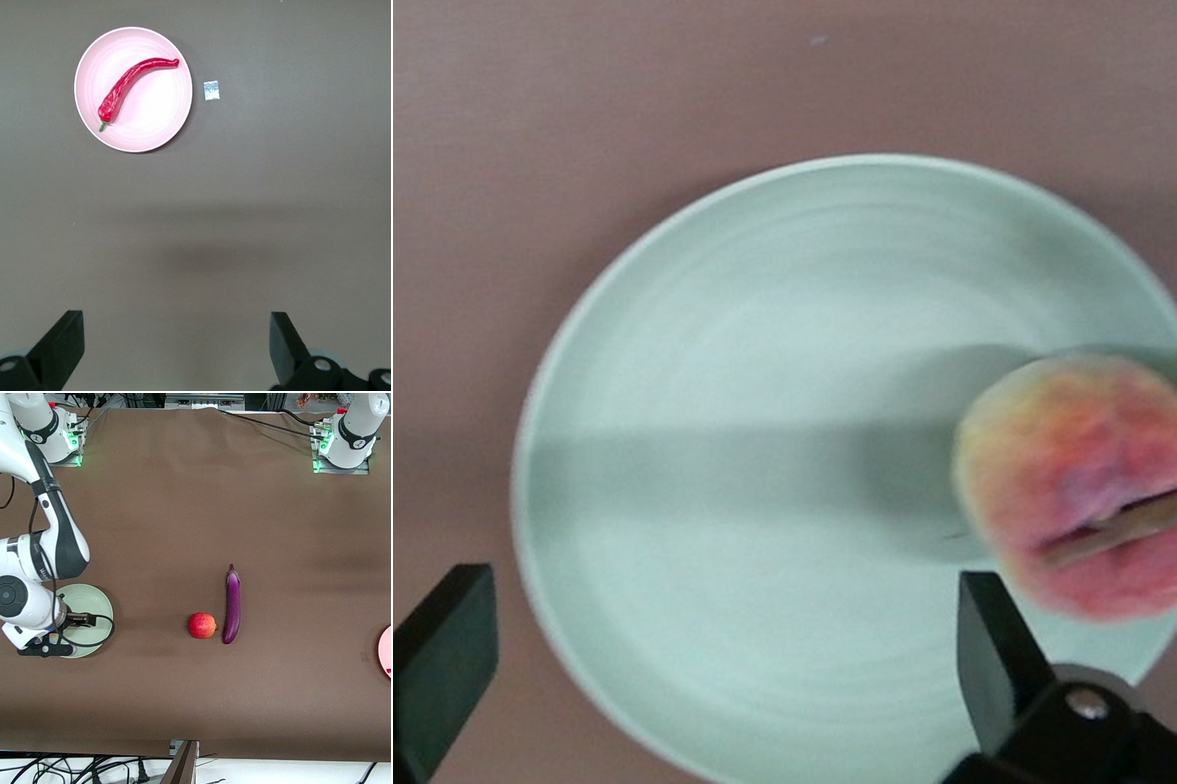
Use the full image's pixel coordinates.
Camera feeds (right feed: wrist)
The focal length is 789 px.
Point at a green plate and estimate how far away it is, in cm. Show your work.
Position in the image: (741, 419)
Edge pixels: (612, 721), (1050, 197)
Apparent size = √((1050 - 612)² + (721 - 197)²) = 683 px
True size ≈ 22.2 cm
Distance from the camera = focal length × true size / apparent size = 789 × 22.2 / 683 = 25.6 cm
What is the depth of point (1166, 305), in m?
0.242
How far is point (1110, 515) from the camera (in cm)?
21.3
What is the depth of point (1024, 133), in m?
0.257
